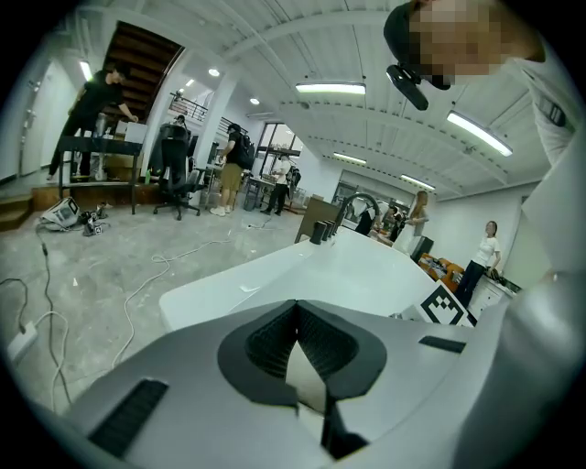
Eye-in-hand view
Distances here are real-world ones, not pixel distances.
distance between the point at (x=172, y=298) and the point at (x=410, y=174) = 5.67 metres
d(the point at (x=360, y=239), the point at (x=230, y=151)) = 2.29 metres
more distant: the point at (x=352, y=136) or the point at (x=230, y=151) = The point at (x=352, y=136)
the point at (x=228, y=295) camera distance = 0.18 metres
